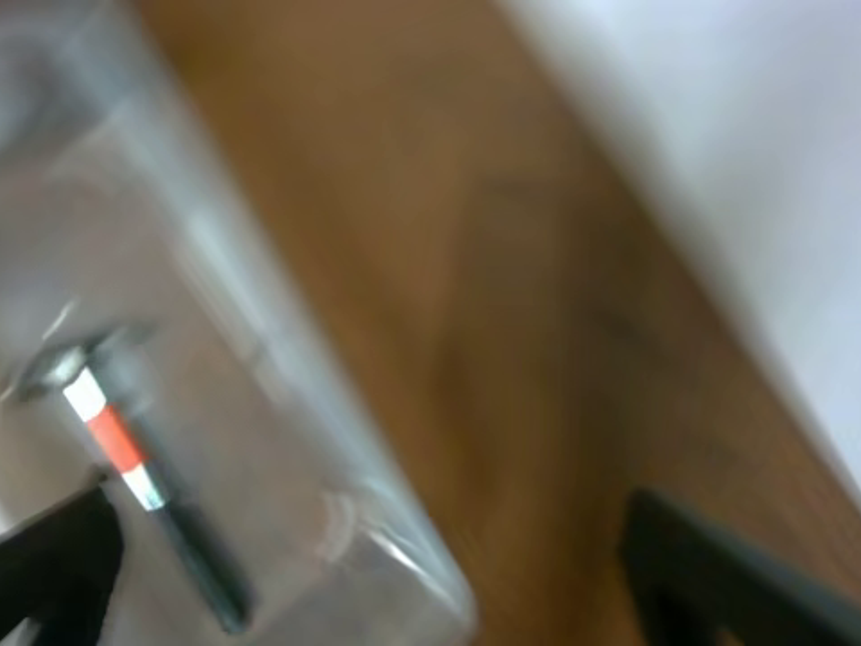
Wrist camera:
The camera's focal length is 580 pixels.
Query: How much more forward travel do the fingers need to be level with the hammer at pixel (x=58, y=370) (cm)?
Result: About 20.4 cm
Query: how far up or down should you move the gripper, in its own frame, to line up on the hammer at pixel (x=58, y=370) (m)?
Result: Down by 0.085 m
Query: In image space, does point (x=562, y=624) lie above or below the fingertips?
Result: Below
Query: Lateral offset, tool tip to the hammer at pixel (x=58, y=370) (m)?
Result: Left by 0.170 m
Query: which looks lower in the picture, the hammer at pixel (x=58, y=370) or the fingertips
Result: The fingertips
